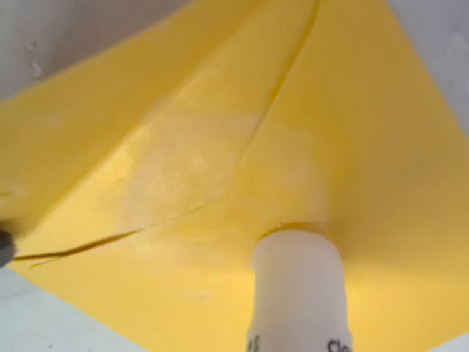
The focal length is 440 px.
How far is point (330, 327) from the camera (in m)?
0.098
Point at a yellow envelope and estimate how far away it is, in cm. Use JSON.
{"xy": [266, 115], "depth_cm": 9.4}
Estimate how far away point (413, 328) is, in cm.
13.9
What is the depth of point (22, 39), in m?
0.082
